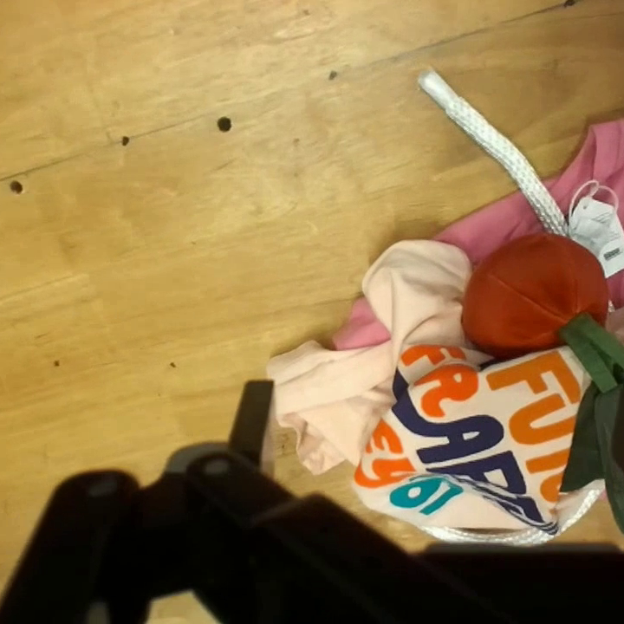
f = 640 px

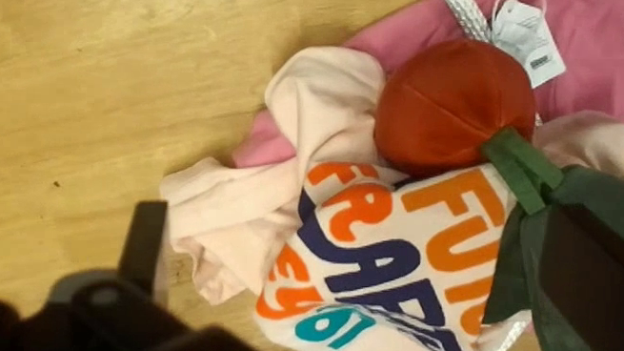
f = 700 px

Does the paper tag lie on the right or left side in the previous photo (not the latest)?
right
